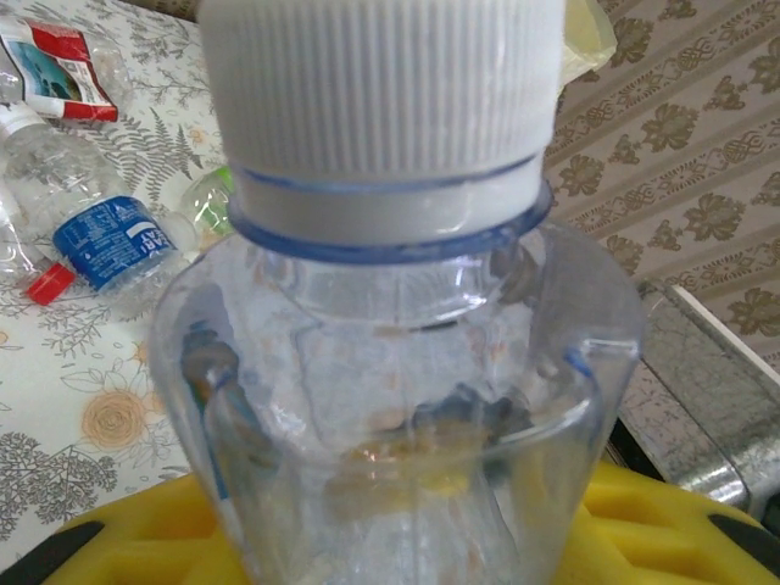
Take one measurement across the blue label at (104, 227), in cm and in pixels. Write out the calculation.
Physical span ≈ 4.7 cm
Edge pixels: (93, 206), (126, 268)
Apparent span = sqrt((126 - 93)^2 + (268 - 206)^2) = 70 px
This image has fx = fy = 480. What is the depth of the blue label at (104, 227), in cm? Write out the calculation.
Distance = focal length * physical span / apparent span = 480 * 4.7 / 70 = 32.2 cm
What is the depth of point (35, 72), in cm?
34.2
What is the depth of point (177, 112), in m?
0.462
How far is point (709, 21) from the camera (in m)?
0.614
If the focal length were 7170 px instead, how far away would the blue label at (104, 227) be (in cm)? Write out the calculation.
Distance = focal length * physical span / apparent span = 7170 * 4.7 / 70 = 481.4 cm
